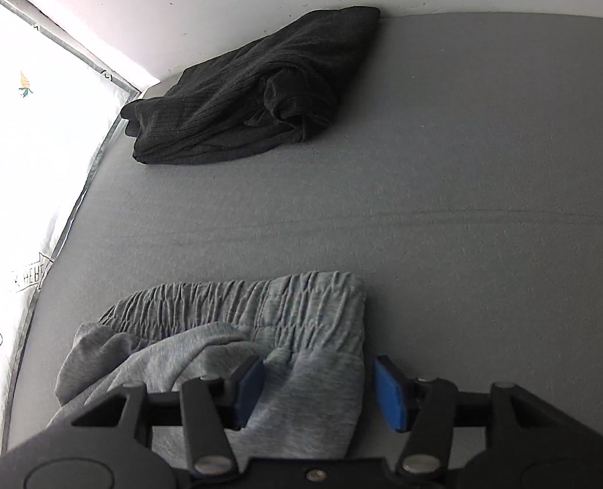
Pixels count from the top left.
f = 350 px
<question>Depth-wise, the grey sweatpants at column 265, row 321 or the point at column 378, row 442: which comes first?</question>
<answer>The point at column 378, row 442, it seems.</answer>
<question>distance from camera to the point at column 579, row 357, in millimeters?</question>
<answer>That's 108 mm.</answer>
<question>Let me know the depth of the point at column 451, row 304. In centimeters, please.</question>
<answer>The depth is 15.1 cm.</answer>
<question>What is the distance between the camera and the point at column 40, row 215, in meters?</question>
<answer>Its depth is about 0.460 m.</answer>
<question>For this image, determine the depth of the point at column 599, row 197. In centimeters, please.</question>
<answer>12.8 cm, roughly.</answer>
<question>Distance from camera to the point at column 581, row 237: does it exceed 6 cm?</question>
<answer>yes</answer>
